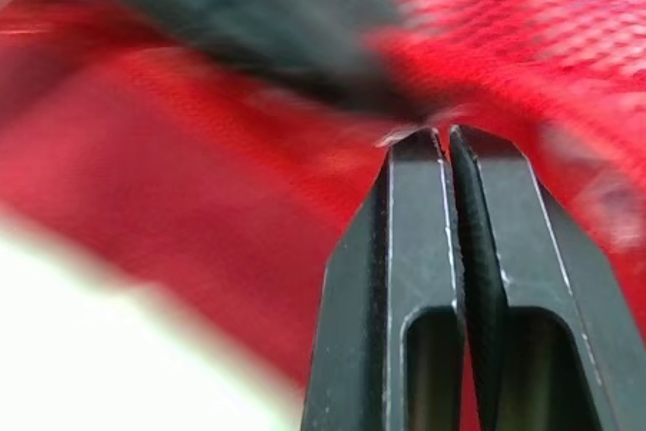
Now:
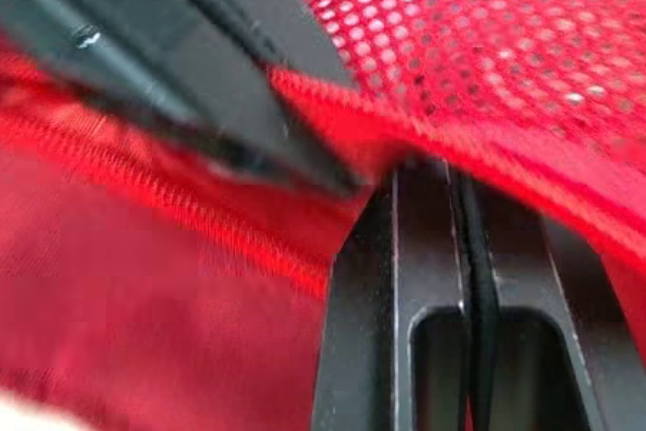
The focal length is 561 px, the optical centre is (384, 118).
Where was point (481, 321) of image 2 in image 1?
on the gripper
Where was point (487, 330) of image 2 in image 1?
on the gripper
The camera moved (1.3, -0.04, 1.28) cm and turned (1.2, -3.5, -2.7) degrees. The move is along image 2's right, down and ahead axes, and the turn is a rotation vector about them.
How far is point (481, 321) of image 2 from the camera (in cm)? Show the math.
In image 1: it moves with the camera, so can't triangulate
Depth by eye ≈ 6.1 cm
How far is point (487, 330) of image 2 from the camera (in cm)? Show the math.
In image 1: it moves with the camera, so can't triangulate
Depth by eye ≈ 6.0 cm
